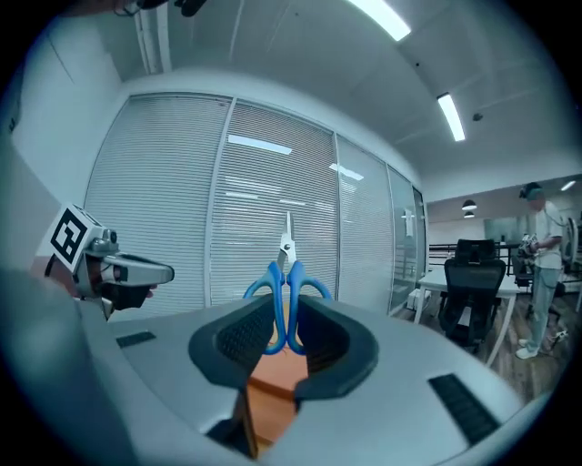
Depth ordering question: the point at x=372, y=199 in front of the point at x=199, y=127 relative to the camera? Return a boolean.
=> false
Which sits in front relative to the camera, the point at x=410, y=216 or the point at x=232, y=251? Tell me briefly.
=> Closer: the point at x=232, y=251
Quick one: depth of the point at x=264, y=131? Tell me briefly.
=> The point at x=264, y=131 sits about 3.3ft away.
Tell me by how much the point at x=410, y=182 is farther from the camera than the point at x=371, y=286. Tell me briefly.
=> The point at x=410, y=182 is farther by 2.6ft.
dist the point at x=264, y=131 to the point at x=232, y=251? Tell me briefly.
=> About 3.3ft.
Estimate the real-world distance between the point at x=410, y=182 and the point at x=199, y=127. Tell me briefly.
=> Estimated: 11.6ft.
